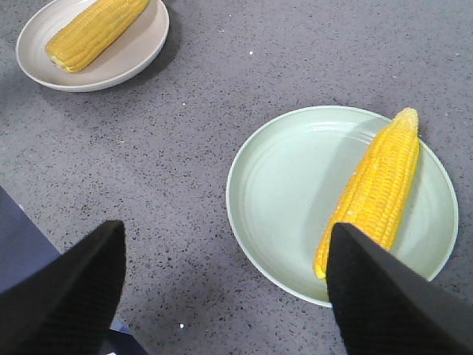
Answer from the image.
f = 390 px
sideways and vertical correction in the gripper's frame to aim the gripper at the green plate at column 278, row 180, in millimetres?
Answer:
Move 49 millimetres right and 89 millimetres down.
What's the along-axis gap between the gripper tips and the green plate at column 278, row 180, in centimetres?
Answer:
It's 23.8 centimetres.
